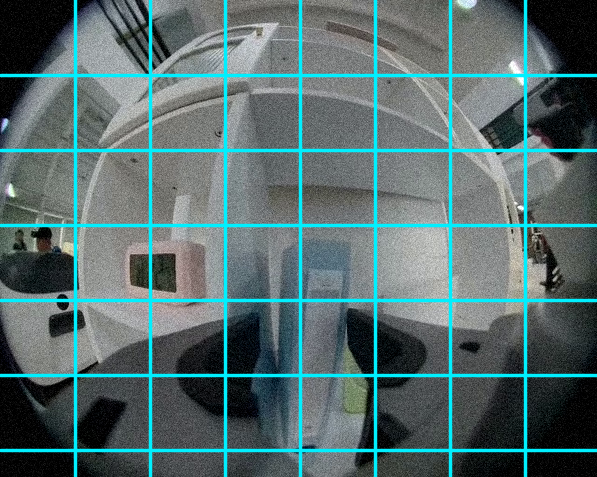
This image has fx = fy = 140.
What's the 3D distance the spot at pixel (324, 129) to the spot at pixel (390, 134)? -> roughly 10.9 cm
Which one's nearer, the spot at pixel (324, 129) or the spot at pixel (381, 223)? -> the spot at pixel (324, 129)
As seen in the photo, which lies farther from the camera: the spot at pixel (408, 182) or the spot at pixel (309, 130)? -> the spot at pixel (408, 182)
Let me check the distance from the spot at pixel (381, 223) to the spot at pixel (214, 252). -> roughly 42.6 cm
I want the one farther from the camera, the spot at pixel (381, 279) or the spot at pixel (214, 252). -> the spot at pixel (381, 279)
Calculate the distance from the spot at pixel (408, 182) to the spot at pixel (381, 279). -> roughly 28.6 cm
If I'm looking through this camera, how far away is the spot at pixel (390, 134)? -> roughly 17.1 cm
